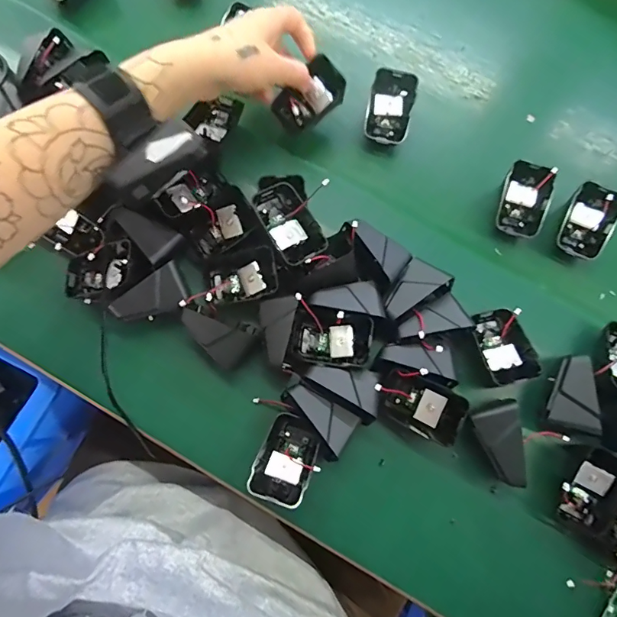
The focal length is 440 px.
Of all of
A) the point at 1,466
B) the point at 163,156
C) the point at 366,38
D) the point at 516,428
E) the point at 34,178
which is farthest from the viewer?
the point at 366,38

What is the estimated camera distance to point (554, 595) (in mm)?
369

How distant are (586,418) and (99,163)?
1.384 ft

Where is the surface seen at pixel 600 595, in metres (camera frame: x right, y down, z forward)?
(0.242, 0.237, 0.364)

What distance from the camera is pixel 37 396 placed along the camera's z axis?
412 mm

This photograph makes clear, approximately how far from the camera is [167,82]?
322mm

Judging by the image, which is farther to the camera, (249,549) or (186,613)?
(249,549)

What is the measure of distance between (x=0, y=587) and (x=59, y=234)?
0.907ft

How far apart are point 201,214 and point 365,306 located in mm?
175

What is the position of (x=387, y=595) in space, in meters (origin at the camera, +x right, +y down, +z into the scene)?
(0.086, 0.312, 0.479)

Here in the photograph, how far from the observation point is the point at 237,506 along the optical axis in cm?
44.4

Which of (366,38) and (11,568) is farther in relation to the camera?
(366,38)

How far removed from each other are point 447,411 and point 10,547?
0.343 meters

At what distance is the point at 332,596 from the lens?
1.412 feet

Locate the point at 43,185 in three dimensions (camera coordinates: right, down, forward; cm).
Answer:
(-16.9, -7.9, 28.0)

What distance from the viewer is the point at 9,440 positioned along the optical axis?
1.320 feet

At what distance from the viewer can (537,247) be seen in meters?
0.440

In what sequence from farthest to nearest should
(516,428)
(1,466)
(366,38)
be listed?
(366,38), (1,466), (516,428)

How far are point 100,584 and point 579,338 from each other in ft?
1.509

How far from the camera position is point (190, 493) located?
44.9 centimetres

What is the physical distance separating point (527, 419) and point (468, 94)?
1.146ft

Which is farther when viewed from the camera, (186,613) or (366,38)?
(366,38)

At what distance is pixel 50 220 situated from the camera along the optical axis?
0.302m
